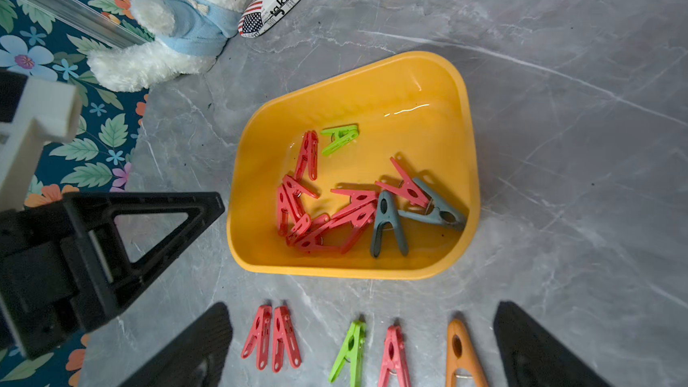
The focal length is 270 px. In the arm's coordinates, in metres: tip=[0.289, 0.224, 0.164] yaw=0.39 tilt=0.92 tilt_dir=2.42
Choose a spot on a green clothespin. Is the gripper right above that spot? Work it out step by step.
Green clothespin: pixel (350, 352)
Where the gripper would land: (452, 287)
Offset right in the image: about -0.089 m
Offset up in the image: about -0.053 m
Image right, in the arm's axes = (cos(yaw), sin(yaw)) = (cos(0.39), sin(0.39)) = (0.925, 0.380)
Image up, in the arm's axes = (-sin(yaw), cos(yaw)) = (-0.380, 0.925)
Move = offset right * image right + offset up * image up = -0.089 * (0.925, 0.380) + (-0.053) * (-0.380, 0.925) = (-0.062, -0.083) m
Target = tip + move = (0.289, 0.224) + (-0.062, -0.083) = (0.227, 0.141) m
Distance to move = sqrt((-0.062)^2 + (-0.083)^2) = 0.104 m
Lined up (within 0.02 m)? 0.104 >= 0.02, so no
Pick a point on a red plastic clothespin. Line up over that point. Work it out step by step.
Red plastic clothespin: pixel (283, 337)
Where the gripper would land: (452, 287)
Offset right in the image: about -0.166 m
Offset up in the image: about -0.049 m
Image right, in the arm's axes = (cos(yaw), sin(yaw)) = (cos(0.39), sin(0.39)) = (0.925, 0.380)
Image up, in the arm's axes = (-sin(yaw), cos(yaw)) = (-0.380, 0.925)
Move = offset right * image right + offset up * image up = -0.166 * (0.925, 0.380) + (-0.049) * (-0.380, 0.925) = (-0.135, -0.108) m
Target = tip + move = (0.289, 0.224) + (-0.135, -0.108) = (0.154, 0.116) m
Distance to move = sqrt((-0.135)^2 + (-0.108)^2) = 0.173 m
Lined up to begin with (within 0.02 m)? 0.173 >= 0.02, so no
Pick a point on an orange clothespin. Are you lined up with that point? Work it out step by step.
Orange clothespin: pixel (461, 356)
Where the gripper would land: (452, 287)
Offset right in the image: about 0.004 m
Offset up in the image: about -0.043 m
Image right, in the arm's axes = (cos(yaw), sin(yaw)) = (cos(0.39), sin(0.39)) = (0.925, 0.380)
Image up, in the arm's axes = (-sin(yaw), cos(yaw)) = (-0.380, 0.925)
Move = offset right * image right + offset up * image up = 0.004 * (0.925, 0.380) + (-0.043) * (-0.380, 0.925) = (0.020, -0.038) m
Target = tip + move = (0.289, 0.224) + (0.020, -0.038) = (0.309, 0.186) m
Distance to move = sqrt(0.020^2 + (-0.038)^2) = 0.043 m
Lined up (within 0.02 m)? 0.043 >= 0.02, so no
